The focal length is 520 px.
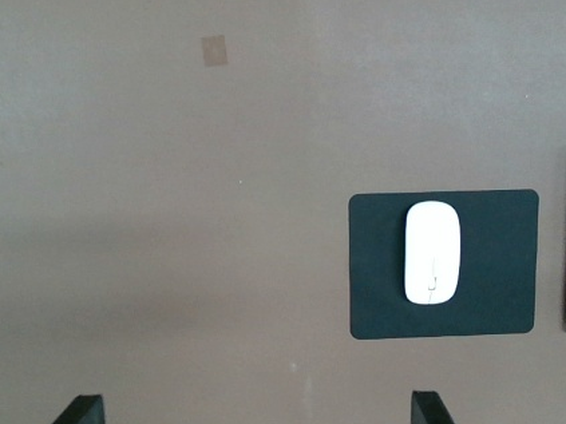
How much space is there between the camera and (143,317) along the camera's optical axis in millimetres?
574

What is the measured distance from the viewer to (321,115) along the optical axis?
0.544m

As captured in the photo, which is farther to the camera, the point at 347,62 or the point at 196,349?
the point at 196,349

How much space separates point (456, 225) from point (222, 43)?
0.312m

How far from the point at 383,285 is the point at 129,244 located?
0.280 m

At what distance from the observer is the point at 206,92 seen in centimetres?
53.9

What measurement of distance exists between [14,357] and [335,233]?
0.382 metres

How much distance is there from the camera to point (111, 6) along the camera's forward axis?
20.69 inches

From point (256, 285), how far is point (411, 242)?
0.174 metres

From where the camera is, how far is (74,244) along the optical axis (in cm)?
56.1

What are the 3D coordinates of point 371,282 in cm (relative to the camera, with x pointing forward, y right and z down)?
(57.1, 9.7, 7.8)

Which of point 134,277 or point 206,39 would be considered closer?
point 206,39

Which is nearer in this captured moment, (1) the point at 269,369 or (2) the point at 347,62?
(2) the point at 347,62

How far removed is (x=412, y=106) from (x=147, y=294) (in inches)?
13.78

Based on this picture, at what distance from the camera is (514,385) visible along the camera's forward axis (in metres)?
0.589

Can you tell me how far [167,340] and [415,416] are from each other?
472 mm

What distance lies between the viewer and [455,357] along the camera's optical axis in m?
0.584

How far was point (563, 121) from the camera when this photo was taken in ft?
1.793

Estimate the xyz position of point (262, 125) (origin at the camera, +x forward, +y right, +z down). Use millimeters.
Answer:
(545, -21, -91)

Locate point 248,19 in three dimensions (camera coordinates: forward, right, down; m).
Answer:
(0.529, -0.035, -0.197)

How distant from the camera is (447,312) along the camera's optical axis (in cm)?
57.6
